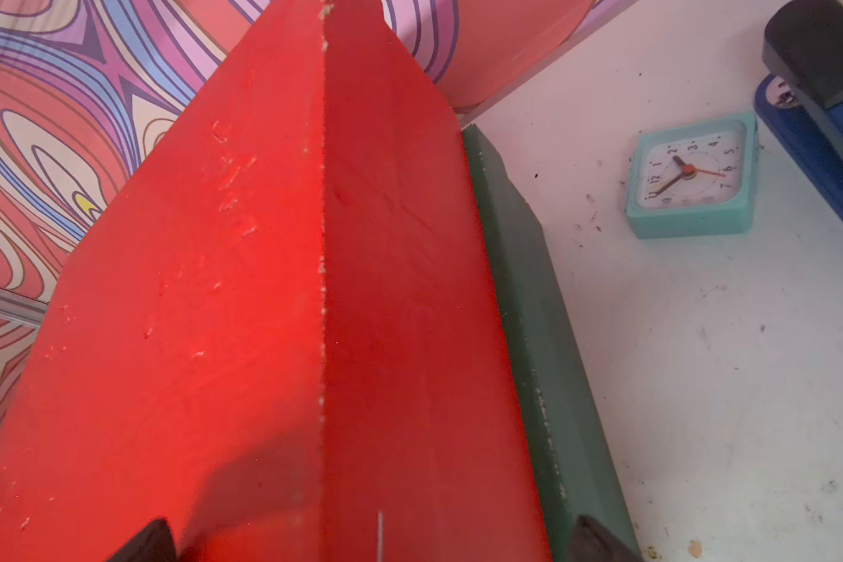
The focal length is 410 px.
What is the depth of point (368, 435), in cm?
9.4
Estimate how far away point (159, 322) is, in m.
0.165
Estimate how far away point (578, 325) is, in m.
0.294
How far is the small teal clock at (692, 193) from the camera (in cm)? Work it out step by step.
Physical span ~ 6.6 cm
Edge pixels: (688, 125), (695, 235)
Span in the image = sqrt((695 - 688)**2 + (235 - 125)**2) = 110 px
Distance from the camera = focal length * physical span / span in the image = 410 * 6.6 / 110 = 24.6 cm
